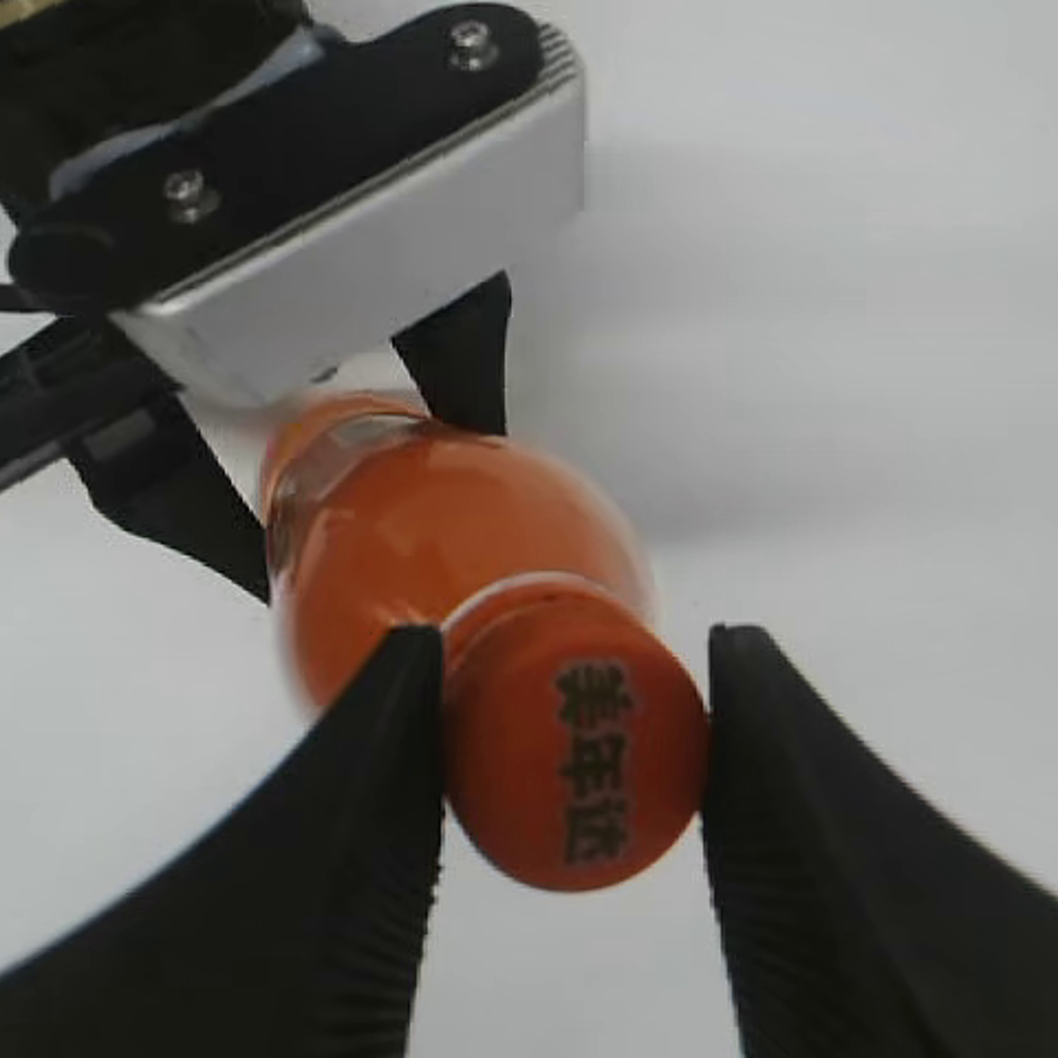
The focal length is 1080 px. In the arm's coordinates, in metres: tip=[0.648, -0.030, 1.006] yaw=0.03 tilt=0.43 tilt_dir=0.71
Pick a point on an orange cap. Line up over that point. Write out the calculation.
Orange cap: pixel (576, 761)
Where the gripper would land: (578, 715)
Offset right in the image ≈ -0.003 m
Offset up in the image ≈ -0.001 m
Image right, in the arm's axes = (cos(yaw), sin(yaw)) = (cos(0.03), sin(0.03)) = (1.000, 0.030)
Image up, in the arm's axes = (-sin(yaw), cos(yaw)) = (-0.030, 1.000)
Move = offset right · image right + offset up · image up = -0.003 · (1.000, 0.030) + (-0.001) · (-0.030, 1.000) = (-0.003, -0.001) m
New position = tip + move = (0.648, -0.030) + (-0.003, -0.001) = (0.645, -0.031) m
Distance to move = √((-0.003)² + (-0.001)²) = 0.003 m
Lined up before the move (within 0.02 m)? 0.003 < 0.02, so yes
